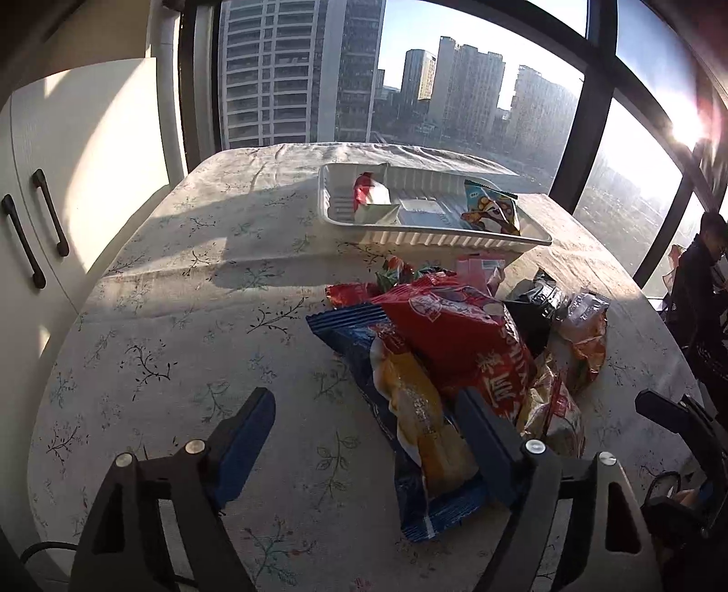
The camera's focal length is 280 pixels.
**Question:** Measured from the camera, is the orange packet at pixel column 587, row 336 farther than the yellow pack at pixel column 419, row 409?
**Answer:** Yes.

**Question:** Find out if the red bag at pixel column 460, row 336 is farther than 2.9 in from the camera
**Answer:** Yes.

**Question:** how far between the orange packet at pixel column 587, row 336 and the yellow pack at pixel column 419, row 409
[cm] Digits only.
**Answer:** 17.7

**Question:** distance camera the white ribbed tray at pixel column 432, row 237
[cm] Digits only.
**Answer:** 24.6

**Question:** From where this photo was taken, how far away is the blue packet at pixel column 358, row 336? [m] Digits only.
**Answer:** 0.134

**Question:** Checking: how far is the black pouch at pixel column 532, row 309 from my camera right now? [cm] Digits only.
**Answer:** 16.6

